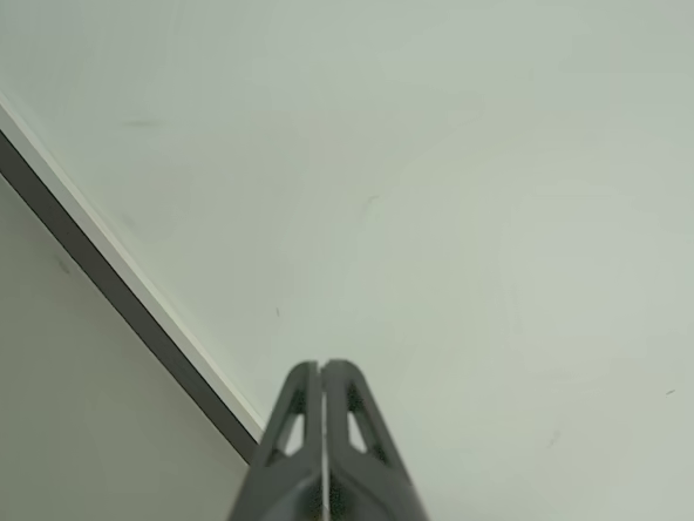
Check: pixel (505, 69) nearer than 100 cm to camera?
yes

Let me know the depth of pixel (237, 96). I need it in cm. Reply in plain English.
The z-distance from the camera to pixel (237, 96) is 62.7 cm.

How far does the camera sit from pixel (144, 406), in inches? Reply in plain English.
Pixel (144, 406) lies at roughly 28.6 in from the camera.

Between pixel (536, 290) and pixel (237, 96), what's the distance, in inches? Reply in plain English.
Taking depth into account, pixel (536, 290) and pixel (237, 96) are 16.1 in apart.

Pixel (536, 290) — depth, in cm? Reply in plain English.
From the lens, pixel (536, 290) is about 69.5 cm away.

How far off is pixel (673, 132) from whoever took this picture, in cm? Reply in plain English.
Seen from the camera, pixel (673, 132) lies at a depth of 60.6 cm.

